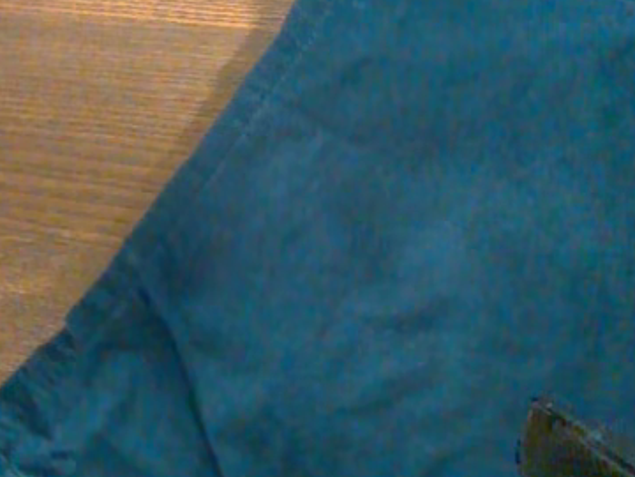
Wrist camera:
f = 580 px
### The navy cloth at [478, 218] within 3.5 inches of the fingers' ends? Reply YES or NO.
NO

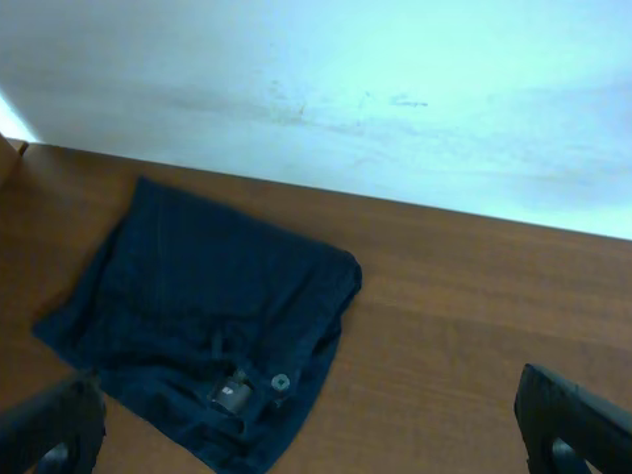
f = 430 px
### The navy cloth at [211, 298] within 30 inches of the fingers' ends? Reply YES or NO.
YES

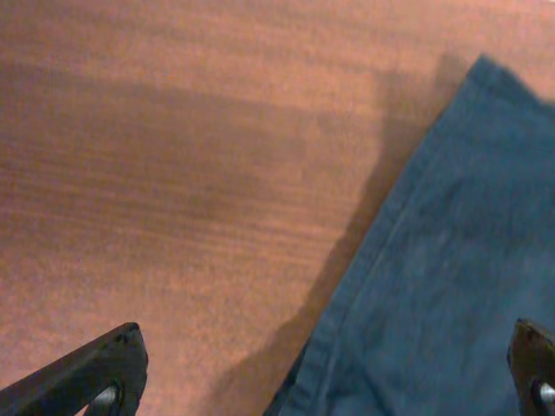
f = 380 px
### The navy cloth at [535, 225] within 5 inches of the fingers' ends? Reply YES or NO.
NO

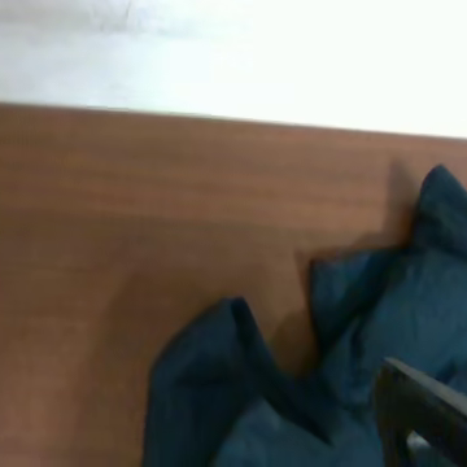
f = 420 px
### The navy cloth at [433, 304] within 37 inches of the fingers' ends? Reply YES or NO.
YES

